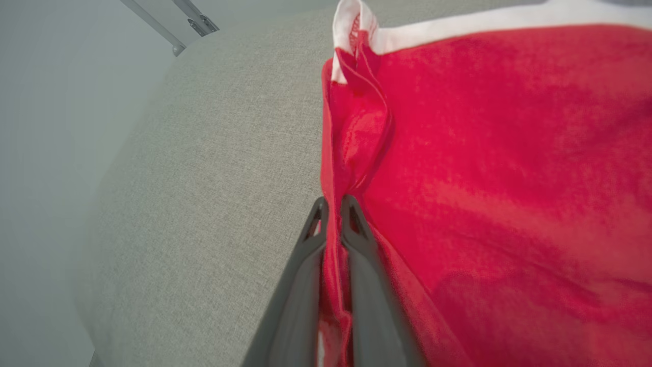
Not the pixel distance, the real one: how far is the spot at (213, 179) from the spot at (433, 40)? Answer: 21.9 centimeters
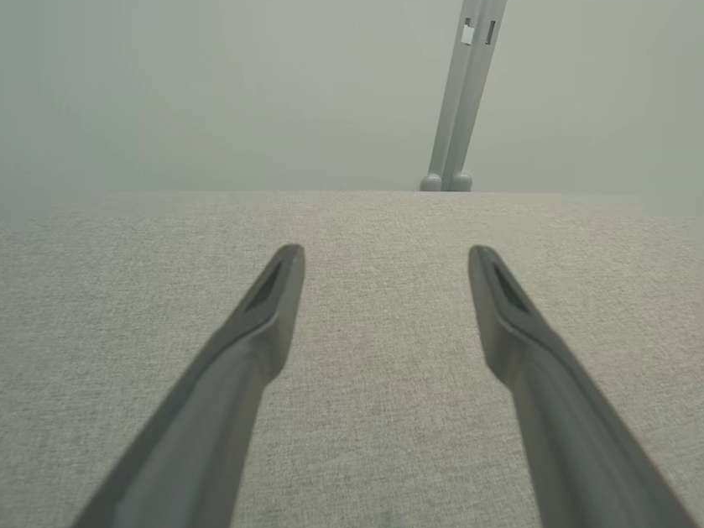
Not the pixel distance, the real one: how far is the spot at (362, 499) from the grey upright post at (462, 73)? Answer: 62.9 centimeters
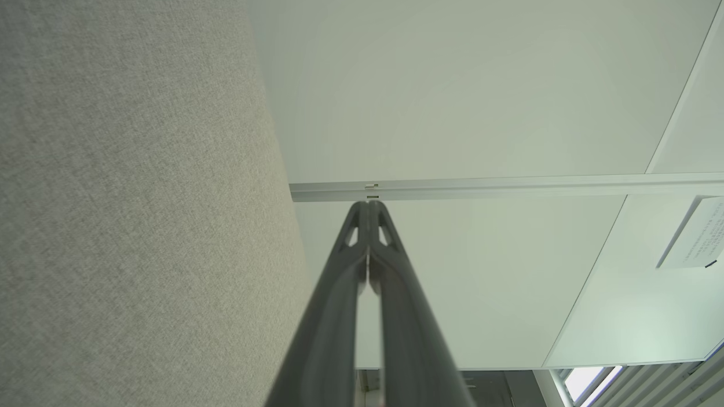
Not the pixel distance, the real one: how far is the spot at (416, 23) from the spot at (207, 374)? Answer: 66.3 centimeters
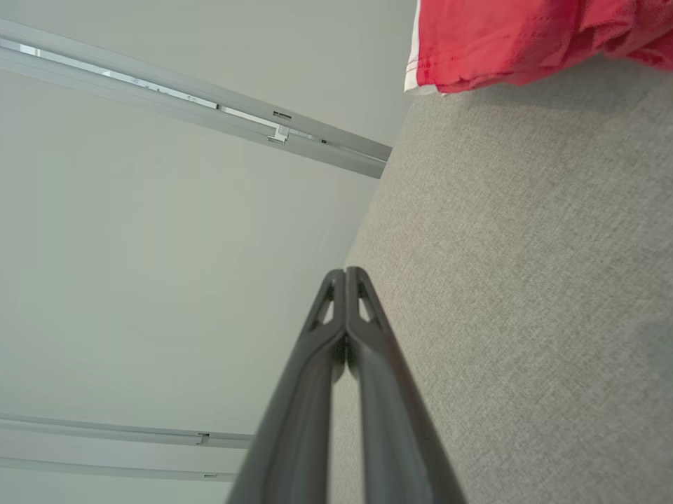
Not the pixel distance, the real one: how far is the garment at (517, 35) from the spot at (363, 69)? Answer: 57.7 centimeters
